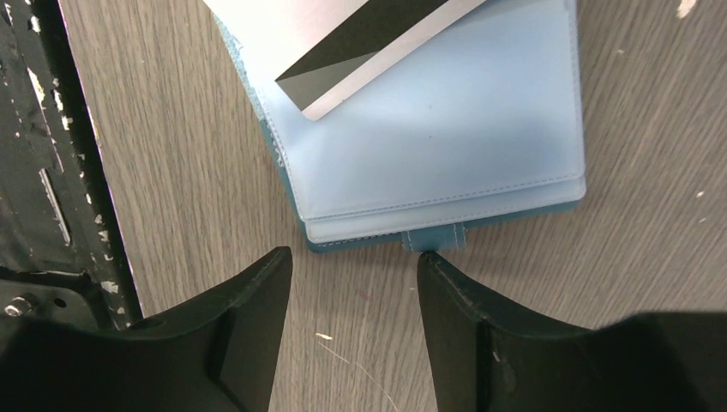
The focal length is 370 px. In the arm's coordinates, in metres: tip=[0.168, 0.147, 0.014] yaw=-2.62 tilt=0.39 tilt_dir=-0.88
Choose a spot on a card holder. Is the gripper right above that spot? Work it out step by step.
Card holder: pixel (447, 148)
Going straight down, the gripper lands at: (353, 244)
Error right in the picture ≈ 0.031 m
Error up in the picture ≈ 0.050 m
Picture right, in the arm's axes = (cos(yaw), sin(yaw)) = (cos(-2.62), sin(-2.62)) = (-0.867, -0.498)
Picture up, in the arm's axes = (-sin(yaw), cos(yaw)) = (0.498, -0.867)
Move = error right * picture right + error up * picture up = 0.031 * (-0.867, -0.498) + 0.050 * (0.498, -0.867) = (-0.002, -0.059) m
New position = tip + move = (0.168, 0.147) + (-0.002, -0.059) = (0.166, 0.088) m
Distance to move = sqrt((-0.002)^2 + (-0.059)^2) = 0.059 m
Lined up (within 0.02 m)? 0.059 >= 0.02, so no
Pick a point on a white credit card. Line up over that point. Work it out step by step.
White credit card: pixel (327, 43)
Going straight down, the gripper lands at: (353, 244)
Error right in the picture ≈ -0.006 m
Error up in the picture ≈ 0.078 m
Picture right, in the arm's axes = (cos(yaw), sin(yaw)) = (cos(-2.62), sin(-2.62)) = (-0.867, -0.498)
Picture up, in the arm's axes = (-sin(yaw), cos(yaw)) = (0.498, -0.867)
Move = error right * picture right + error up * picture up = -0.006 * (-0.867, -0.498) + 0.078 * (0.498, -0.867) = (0.044, -0.065) m
New position = tip + move = (0.168, 0.147) + (0.044, -0.065) = (0.212, 0.082) m
Distance to move = sqrt(0.044^2 + (-0.065)^2) = 0.078 m
Lined up to begin with (within 0.02 m)? 0.078 >= 0.02, so no
